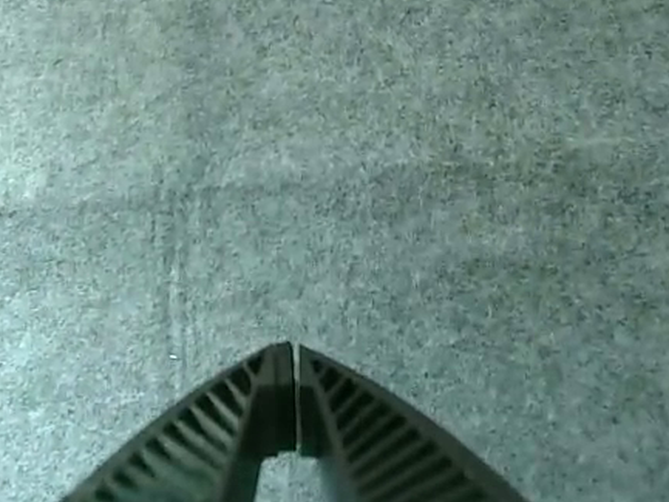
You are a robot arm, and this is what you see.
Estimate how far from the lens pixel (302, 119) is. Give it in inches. Close to 12.5 inches.
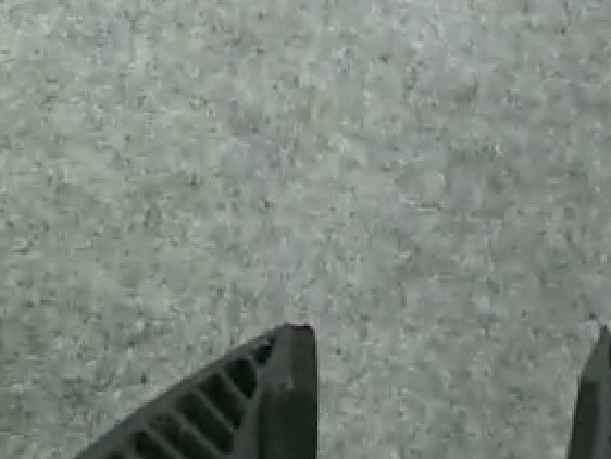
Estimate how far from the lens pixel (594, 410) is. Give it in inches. Close to 4.5 inches.
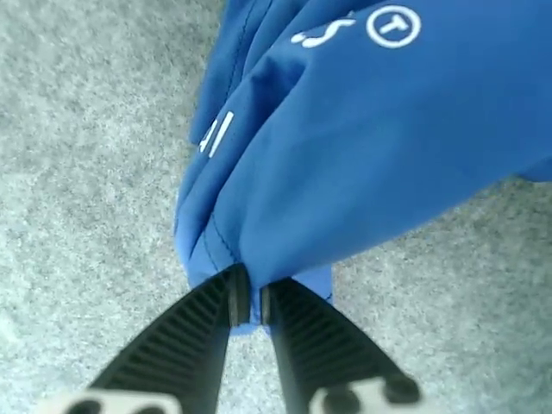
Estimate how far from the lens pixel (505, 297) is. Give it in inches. Close to 7.5 inches.
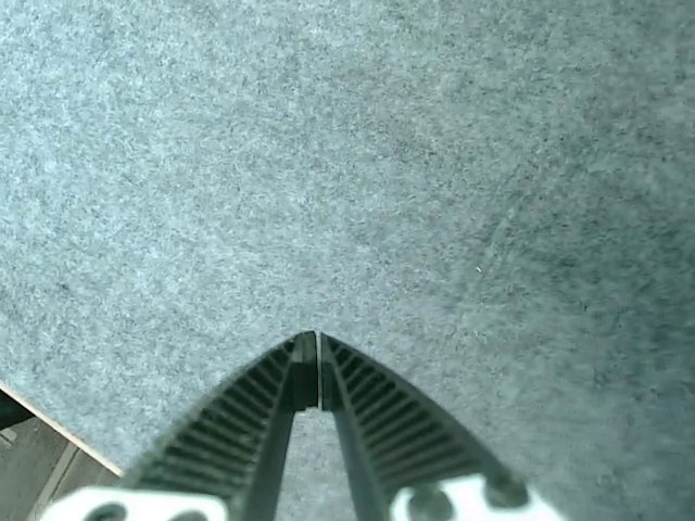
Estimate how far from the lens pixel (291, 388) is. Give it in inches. Close to 4.7 inches.
